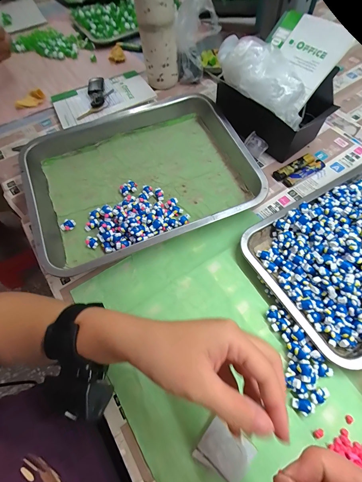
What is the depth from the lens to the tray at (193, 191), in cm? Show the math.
Edges: (29, 218), (245, 146)
Actual size parallel to the image plane ~ 38.4 cm
Apparent size = sqrt((245 - 29)**2 + (218 - 146)**2) = 228 px
Focal length ~ 240 px
Depth = focal length * actual size / apparent size = 240 * 38.4 / 228 = 40.4 cm
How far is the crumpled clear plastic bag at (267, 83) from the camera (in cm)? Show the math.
Edges: (220, 44), (304, 102)
Actual size parallel to the image plane ~ 16.1 cm
Apparent size = sqrt((304 - 220)**2 + (102 - 44)**2) = 102 px
Depth = focal length * actual size / apparent size = 240 * 16.1 / 102 = 37.9 cm
